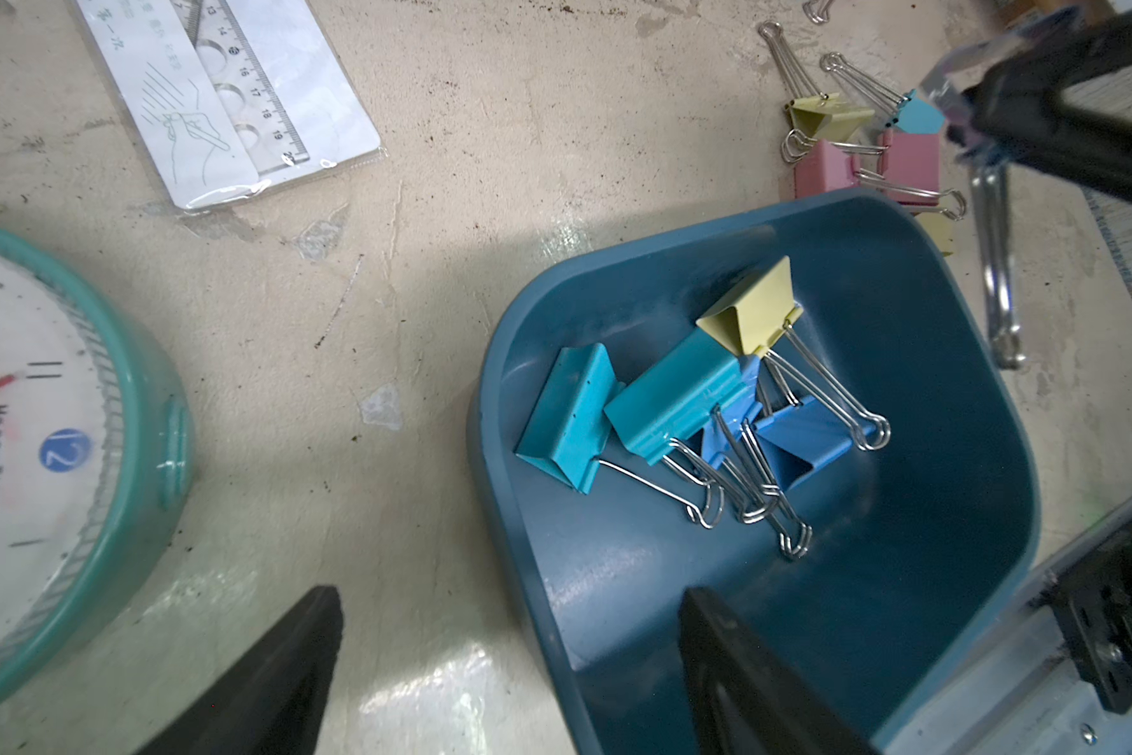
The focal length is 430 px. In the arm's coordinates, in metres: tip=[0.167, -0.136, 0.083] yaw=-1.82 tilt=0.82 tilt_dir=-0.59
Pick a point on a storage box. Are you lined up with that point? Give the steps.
Storage box: pixel (955, 524)
Spot straight below the gripper: (459, 567)
Error right in the picture: about 0.237 m
Error up in the picture: about 0.012 m
Picture right, in the arm's axes = (cos(yaw), sin(yaw)) = (cos(-1.82), sin(-1.82)) = (-0.247, -0.969)
Picture up, in the arm's axes = (-sin(yaw), cos(yaw)) = (0.969, -0.247)
Move = error right * picture right + error up * picture up = 0.237 * (-0.247, -0.969) + 0.012 * (0.969, -0.247) = (-0.047, -0.233) m
New position = tip + move = (0.167, -0.136) + (-0.047, -0.233) = (0.120, -0.369) m
Distance to move = sqrt((-0.047)^2 + (-0.233)^2) = 0.238 m
Lined up (within 0.02 m)? 0.238 >= 0.02, so no
